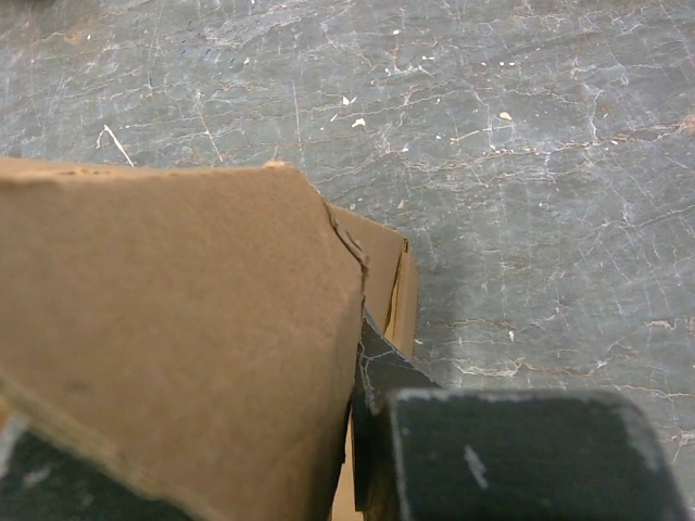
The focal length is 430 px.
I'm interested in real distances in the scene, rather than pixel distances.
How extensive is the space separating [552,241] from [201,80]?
0.333 metres

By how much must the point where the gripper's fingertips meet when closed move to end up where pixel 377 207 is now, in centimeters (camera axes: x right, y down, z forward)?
(2.4, -5.7, 16.7)

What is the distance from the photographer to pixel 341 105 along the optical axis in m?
0.348

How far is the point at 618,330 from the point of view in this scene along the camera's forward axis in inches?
10.14

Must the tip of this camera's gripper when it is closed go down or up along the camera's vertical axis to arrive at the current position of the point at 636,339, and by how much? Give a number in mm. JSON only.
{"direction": "down", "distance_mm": 30}

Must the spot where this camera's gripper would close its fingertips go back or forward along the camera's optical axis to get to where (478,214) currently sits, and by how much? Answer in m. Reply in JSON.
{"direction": "forward", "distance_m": 0.148}

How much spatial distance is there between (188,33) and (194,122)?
10.6 cm

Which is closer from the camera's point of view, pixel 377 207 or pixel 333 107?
pixel 377 207

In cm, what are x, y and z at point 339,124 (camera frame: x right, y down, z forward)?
(-0.7, -11.2, 34.4)

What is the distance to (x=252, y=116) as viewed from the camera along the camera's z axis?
367 millimetres

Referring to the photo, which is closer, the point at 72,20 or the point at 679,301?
the point at 679,301

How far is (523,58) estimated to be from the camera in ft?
1.056

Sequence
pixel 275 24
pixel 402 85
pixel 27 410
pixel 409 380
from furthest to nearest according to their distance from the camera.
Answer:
pixel 275 24 > pixel 402 85 > pixel 409 380 > pixel 27 410

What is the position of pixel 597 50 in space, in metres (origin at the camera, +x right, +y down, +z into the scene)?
(0.185, -0.156, 0.309)

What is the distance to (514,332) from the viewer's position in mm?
272

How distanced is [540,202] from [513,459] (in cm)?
29.1

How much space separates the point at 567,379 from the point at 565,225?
100mm

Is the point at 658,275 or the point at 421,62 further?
the point at 421,62

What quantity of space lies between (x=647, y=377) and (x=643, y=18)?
0.256 m

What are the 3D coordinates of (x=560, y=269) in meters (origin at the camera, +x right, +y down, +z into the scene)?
(0.139, 0.005, 0.275)

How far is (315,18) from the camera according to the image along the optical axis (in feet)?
1.248

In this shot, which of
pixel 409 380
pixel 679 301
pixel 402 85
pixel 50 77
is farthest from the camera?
pixel 50 77

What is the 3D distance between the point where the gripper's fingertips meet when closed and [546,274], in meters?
0.184

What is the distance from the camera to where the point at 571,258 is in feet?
0.903

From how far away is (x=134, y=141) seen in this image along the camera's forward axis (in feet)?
1.286

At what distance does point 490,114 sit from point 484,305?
0.475 feet

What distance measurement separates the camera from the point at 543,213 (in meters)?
0.287
